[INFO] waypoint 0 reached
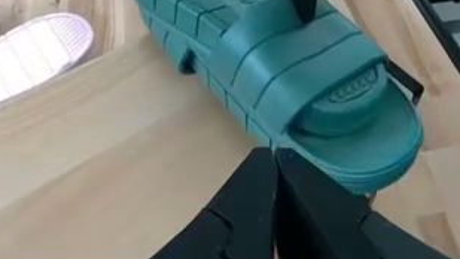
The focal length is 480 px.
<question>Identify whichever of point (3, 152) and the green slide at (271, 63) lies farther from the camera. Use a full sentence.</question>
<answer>Of point (3, 152) and the green slide at (271, 63), the more distant from the viewpoint is point (3, 152).</answer>
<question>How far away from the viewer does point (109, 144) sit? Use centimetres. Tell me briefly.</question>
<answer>Measured from the camera, point (109, 144) is 36.2 cm away.</answer>
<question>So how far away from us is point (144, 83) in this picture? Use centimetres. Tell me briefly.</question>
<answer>Looking through the camera, point (144, 83) is about 39.5 cm away.</answer>
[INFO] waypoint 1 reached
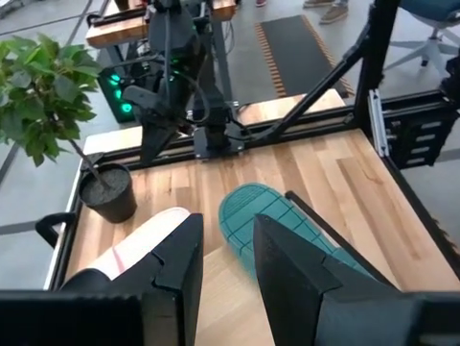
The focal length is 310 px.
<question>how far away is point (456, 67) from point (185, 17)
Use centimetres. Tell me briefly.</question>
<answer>Between point (185, 17) and point (456, 67), the distance is 66.9 cm.</answer>
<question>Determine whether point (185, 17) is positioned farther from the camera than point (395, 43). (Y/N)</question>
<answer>N</answer>
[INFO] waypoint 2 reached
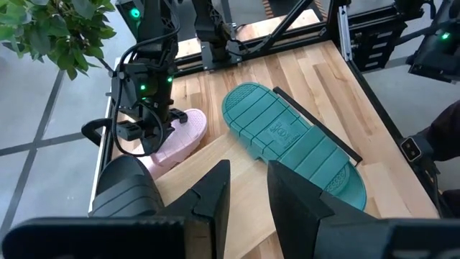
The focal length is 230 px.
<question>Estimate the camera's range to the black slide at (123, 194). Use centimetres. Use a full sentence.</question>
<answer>The picture puts the black slide at (123, 194) at a depth of 33.4 cm.</answer>
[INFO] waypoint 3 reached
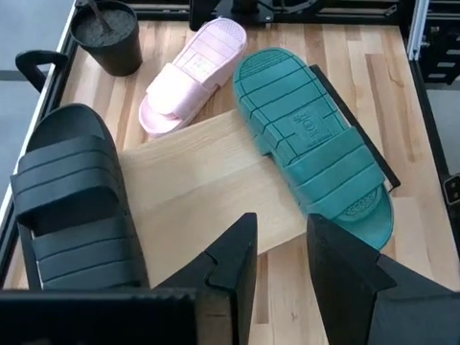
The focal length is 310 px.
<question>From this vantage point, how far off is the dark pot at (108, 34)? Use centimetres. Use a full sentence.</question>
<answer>Judging by eye, the dark pot at (108, 34) is 60.1 cm from the camera.</answer>
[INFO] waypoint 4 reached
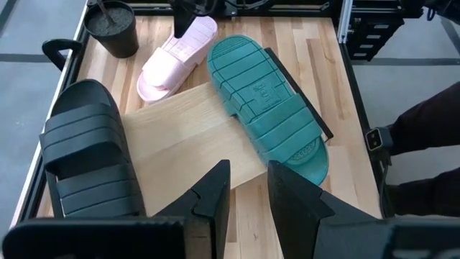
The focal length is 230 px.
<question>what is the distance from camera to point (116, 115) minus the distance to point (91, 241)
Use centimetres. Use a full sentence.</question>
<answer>The difference in camera distance, point (116, 115) minus point (91, 241), is 30.7 cm.</answer>
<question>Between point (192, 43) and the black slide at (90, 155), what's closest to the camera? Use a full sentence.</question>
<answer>Between point (192, 43) and the black slide at (90, 155), the one that comes first in depth is the black slide at (90, 155).</answer>
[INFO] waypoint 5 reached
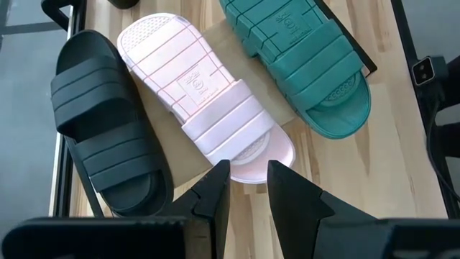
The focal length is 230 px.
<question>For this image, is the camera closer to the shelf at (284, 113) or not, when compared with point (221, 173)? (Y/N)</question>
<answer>N</answer>
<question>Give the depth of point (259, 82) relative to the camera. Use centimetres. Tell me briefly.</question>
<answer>Looking through the camera, point (259, 82) is about 34.8 cm away.</answer>
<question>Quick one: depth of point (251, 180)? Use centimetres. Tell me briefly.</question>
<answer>The camera sees point (251, 180) at a depth of 29.5 cm.</answer>
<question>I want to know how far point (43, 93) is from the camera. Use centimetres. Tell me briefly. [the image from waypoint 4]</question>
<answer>The camera sees point (43, 93) at a depth of 158.5 cm.</answer>
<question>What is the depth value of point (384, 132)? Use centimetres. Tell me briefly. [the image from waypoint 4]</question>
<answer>The depth of point (384, 132) is 51.4 cm.</answer>
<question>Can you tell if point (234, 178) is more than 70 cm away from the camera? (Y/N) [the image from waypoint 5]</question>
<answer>N</answer>
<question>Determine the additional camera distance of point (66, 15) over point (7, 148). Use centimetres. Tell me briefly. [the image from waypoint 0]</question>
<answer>Relative to point (7, 148), point (66, 15) is further back by 20.6 cm.</answer>
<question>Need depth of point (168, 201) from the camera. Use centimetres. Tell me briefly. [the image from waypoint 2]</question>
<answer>Measured from the camera, point (168, 201) is 41.2 cm away.</answer>
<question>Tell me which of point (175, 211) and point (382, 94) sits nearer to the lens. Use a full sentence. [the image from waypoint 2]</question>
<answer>In the comparison between point (175, 211) and point (382, 94), the closer to the camera is point (175, 211).</answer>
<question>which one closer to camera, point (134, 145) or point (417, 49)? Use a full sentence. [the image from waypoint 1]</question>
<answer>Measured from the camera, the closer of point (134, 145) and point (417, 49) is point (134, 145).</answer>
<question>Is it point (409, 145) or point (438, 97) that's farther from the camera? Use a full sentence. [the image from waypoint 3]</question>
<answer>Of point (409, 145) and point (438, 97), the one sitting further away is point (438, 97).</answer>
